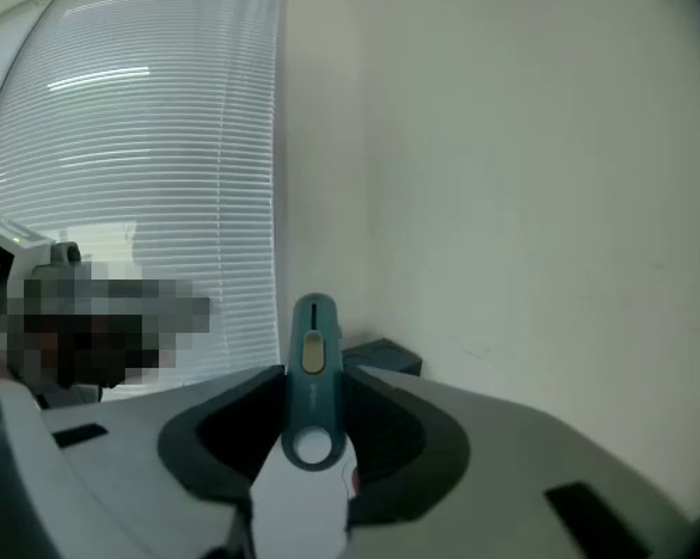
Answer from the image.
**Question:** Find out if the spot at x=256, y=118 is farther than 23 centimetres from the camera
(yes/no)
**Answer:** Yes.

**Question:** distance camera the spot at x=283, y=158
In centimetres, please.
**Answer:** Approximately 51.5 centimetres.

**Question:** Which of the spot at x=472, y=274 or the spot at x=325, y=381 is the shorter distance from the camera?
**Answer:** The spot at x=325, y=381.

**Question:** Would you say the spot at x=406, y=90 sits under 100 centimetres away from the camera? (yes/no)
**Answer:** Yes.

